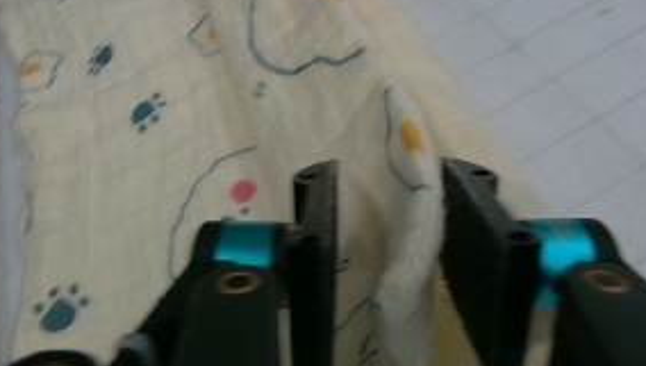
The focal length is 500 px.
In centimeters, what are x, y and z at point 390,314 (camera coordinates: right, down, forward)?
(1.2, 2.3, 8.7)

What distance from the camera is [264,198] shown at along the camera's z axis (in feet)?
0.517

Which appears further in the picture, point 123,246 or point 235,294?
point 123,246

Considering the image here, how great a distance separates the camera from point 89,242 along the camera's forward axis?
0.169 meters

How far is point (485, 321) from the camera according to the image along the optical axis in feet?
0.250

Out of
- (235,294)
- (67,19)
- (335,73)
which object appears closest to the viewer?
(235,294)

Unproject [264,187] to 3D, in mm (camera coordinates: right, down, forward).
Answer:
(-19, 1, 161)

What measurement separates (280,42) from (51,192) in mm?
102

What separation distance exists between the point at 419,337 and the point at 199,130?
12.3 centimetres

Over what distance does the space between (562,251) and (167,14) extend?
0.208 m

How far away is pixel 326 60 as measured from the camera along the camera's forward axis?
0.519 ft

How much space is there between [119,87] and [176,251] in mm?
90

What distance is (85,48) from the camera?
232 millimetres

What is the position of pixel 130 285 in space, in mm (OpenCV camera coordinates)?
(-59, 32, 155)

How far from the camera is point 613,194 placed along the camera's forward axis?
0.421 ft

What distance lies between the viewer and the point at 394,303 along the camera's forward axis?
3.42 inches

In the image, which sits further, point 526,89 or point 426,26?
point 426,26

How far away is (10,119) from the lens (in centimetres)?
21.8

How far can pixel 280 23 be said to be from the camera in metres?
0.185

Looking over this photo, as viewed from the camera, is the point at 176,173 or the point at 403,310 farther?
the point at 176,173

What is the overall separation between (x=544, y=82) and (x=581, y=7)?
3.6 cm

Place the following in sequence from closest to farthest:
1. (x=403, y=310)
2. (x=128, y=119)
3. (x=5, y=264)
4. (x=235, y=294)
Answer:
(x=235, y=294) → (x=403, y=310) → (x=5, y=264) → (x=128, y=119)

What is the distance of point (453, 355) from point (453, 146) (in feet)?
0.211
